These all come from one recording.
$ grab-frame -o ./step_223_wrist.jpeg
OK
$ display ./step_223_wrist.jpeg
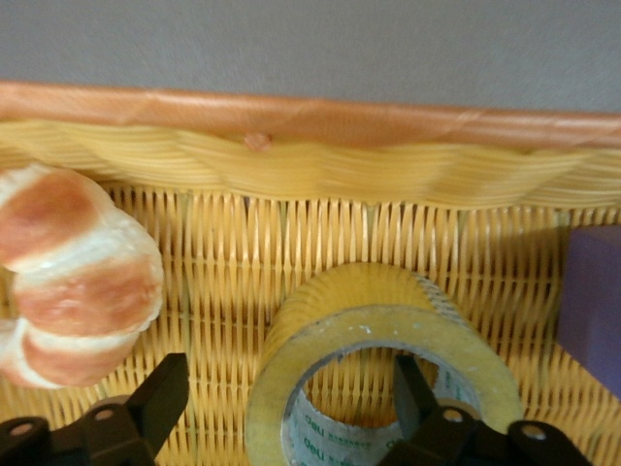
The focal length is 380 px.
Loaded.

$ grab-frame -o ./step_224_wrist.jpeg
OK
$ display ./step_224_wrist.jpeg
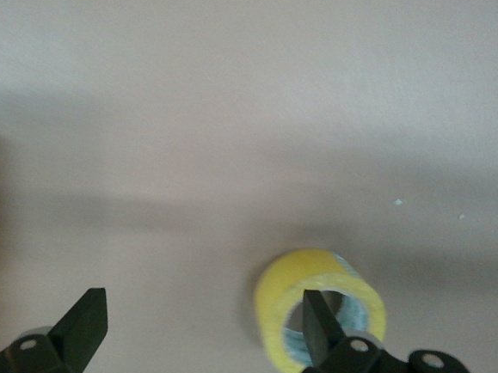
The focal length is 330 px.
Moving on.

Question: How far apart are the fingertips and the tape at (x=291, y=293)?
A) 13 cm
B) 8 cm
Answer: A) 13 cm

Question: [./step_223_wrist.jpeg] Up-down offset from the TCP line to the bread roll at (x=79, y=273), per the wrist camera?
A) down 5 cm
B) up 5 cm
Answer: B) up 5 cm

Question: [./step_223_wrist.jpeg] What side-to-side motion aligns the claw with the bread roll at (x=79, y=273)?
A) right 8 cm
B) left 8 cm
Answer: B) left 8 cm

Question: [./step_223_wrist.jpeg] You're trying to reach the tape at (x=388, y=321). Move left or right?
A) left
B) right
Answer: B) right

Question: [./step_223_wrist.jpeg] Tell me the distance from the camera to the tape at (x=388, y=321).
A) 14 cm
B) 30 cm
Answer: A) 14 cm

